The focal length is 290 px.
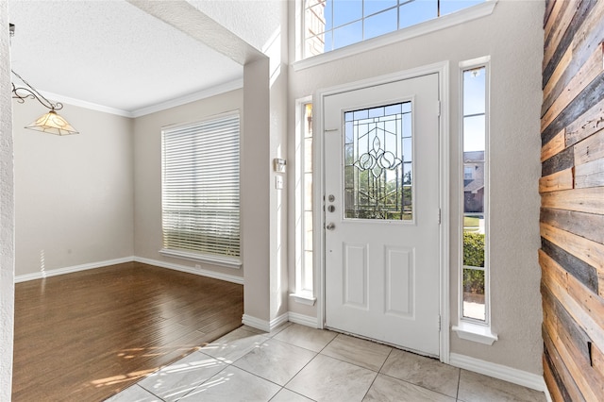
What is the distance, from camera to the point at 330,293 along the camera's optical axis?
254 centimetres

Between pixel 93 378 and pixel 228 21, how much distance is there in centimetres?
266

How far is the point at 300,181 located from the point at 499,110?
1.61 metres

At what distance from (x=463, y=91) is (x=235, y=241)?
10.9 feet

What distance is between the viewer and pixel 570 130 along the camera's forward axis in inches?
50.1

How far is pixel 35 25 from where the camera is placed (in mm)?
2658

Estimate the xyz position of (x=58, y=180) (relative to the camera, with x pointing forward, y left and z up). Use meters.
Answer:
(4.53, 3.81, 0.32)

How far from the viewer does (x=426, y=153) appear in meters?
2.12

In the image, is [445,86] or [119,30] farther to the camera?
[119,30]

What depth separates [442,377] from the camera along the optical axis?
6.22 feet

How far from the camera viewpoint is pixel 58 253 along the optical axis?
179 inches

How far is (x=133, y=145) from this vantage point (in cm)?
545

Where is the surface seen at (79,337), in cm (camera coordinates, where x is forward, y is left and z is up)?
(250, 192, -118)

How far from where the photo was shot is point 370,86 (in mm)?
2326

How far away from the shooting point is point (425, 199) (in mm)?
2135

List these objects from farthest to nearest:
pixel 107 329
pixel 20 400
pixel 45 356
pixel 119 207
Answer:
pixel 119 207
pixel 107 329
pixel 45 356
pixel 20 400

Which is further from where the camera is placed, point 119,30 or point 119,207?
point 119,207

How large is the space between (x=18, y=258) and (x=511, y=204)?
5866mm

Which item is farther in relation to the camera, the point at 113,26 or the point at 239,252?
the point at 239,252

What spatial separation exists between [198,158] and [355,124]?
3046 millimetres

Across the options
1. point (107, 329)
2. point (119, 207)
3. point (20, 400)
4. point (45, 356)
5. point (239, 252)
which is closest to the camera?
point (20, 400)

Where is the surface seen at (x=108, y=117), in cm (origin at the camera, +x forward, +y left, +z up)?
(509, 340, 146)

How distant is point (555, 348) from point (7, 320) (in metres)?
2.41
